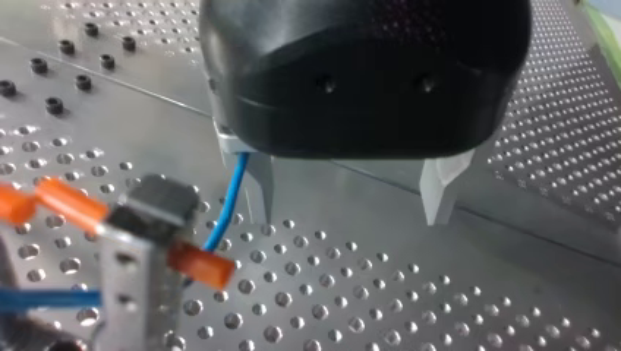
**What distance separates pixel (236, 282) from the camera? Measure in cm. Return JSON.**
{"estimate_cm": 23.1}

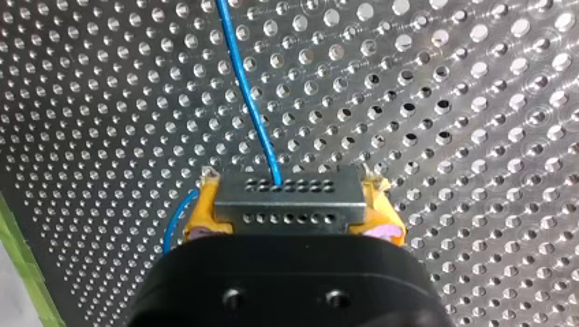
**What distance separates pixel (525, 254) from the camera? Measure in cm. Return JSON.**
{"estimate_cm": 30.0}

